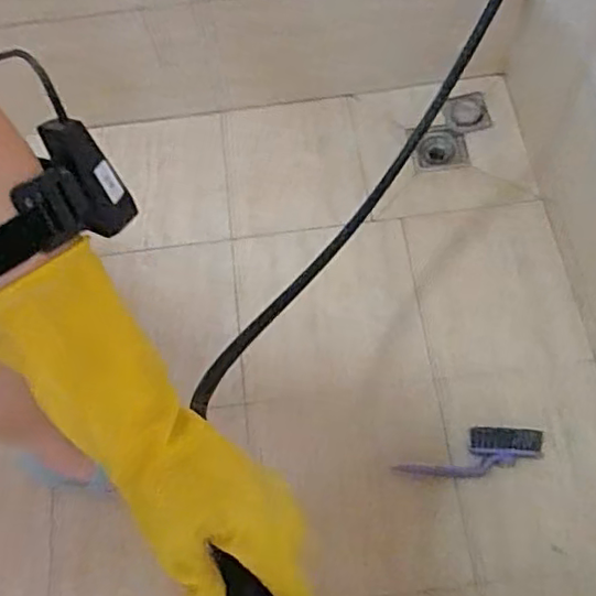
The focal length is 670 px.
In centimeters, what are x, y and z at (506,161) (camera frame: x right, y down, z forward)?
(38.7, -25.4, 124.1)

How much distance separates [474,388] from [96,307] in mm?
817

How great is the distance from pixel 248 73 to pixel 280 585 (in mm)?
1035

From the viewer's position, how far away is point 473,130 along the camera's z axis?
125.8cm

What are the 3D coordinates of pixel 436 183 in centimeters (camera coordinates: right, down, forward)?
(25.3, -20.9, 121.8)

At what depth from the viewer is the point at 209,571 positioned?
39.2 centimetres

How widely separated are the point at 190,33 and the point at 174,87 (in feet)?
0.37

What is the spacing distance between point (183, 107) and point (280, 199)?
0.857ft

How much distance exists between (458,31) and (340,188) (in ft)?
1.13

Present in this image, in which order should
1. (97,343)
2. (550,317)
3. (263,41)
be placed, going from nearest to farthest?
(97,343) → (550,317) → (263,41)

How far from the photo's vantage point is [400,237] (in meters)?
1.16

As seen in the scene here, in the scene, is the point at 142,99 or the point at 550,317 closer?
the point at 550,317

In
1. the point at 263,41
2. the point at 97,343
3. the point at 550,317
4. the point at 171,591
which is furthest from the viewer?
the point at 263,41

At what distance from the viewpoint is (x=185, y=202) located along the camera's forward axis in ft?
4.00

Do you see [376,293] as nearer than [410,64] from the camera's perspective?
Yes

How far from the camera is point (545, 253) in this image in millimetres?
1087

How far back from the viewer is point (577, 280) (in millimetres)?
1044

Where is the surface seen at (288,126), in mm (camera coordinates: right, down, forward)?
(-19, -324, 1264)

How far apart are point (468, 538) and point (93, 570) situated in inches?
21.65

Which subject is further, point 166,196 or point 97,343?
point 166,196

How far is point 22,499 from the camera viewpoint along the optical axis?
3.238 ft

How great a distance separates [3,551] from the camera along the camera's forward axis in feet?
3.19

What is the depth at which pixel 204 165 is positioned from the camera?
4.101ft
